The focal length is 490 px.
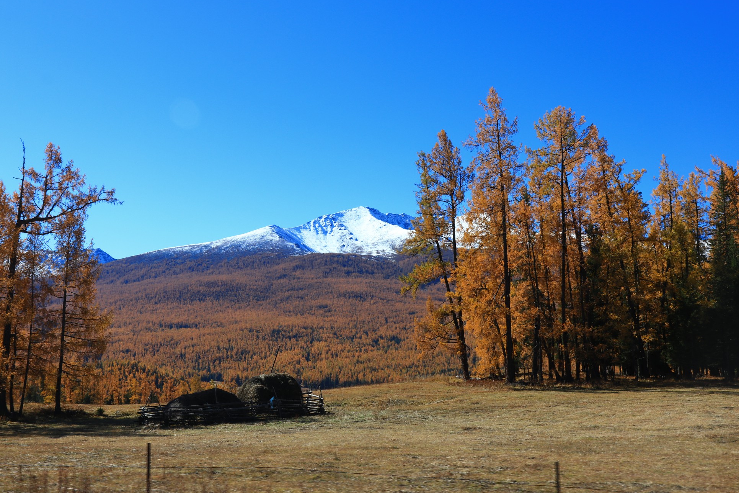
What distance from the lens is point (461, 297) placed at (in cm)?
3226

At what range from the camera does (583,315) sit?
31.6 m

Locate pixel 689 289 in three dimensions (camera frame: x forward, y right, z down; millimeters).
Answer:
(35734, 23050, 3067)

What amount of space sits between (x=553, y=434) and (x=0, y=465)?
50.7ft

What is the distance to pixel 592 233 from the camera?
3513 cm

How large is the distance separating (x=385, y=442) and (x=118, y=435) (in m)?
12.5

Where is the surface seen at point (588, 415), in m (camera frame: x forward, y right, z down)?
(19.48, 8.64, 6.67)

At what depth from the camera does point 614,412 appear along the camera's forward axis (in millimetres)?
19653

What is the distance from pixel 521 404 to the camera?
2371 cm

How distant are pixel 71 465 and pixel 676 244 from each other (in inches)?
1551

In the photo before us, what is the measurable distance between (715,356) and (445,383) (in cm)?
1944

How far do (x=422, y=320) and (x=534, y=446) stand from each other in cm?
1971

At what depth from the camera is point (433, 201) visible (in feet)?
114

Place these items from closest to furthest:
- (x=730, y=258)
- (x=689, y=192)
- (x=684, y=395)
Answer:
(x=684, y=395)
(x=730, y=258)
(x=689, y=192)

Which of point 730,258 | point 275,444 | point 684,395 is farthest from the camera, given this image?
point 730,258

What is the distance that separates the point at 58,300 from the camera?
29755mm

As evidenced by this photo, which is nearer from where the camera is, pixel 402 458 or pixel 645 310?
pixel 402 458

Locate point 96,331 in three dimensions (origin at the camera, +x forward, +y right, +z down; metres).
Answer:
(28.98, -16.29, 5.05)

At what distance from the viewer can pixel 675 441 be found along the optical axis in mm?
13691

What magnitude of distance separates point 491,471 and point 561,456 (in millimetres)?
2616

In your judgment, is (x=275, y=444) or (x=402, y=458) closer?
(x=402, y=458)

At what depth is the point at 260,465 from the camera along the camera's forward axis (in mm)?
12073
